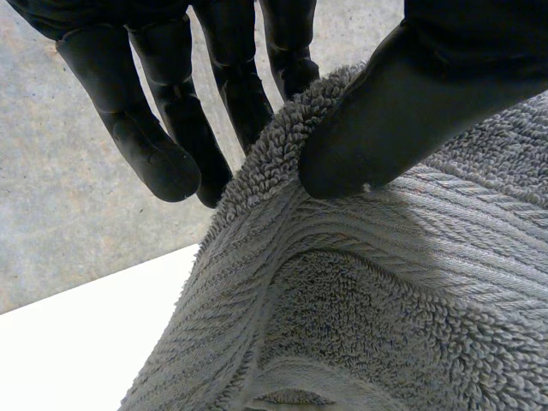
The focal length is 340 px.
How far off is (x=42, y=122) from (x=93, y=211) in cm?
17.5

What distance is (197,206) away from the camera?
2.261 ft

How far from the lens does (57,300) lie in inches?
23.24

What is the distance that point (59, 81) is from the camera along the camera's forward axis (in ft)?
1.885

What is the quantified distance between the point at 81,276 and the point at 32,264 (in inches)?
3.31

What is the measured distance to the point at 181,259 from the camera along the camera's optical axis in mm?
622

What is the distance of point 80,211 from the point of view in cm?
61.8

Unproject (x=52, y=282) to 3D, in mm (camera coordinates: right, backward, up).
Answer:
(-414, -621, -139)

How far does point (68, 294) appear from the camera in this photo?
1.984 ft

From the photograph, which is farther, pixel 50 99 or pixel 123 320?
pixel 50 99

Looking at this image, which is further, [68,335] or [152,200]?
[152,200]

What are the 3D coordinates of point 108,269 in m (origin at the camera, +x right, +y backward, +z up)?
(-0.324, -0.650, -0.118)

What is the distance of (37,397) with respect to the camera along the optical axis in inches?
13.27

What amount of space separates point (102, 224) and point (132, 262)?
93 millimetres

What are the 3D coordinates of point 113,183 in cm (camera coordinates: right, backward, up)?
(-30.3, -62.9, 4.7)

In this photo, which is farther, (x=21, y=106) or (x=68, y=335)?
(x=21, y=106)

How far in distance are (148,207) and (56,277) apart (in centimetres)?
21.0

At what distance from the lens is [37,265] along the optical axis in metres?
0.608

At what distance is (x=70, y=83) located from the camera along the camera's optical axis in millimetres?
580

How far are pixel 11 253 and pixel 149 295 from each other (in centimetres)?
29.6

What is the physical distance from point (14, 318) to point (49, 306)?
0.053 meters
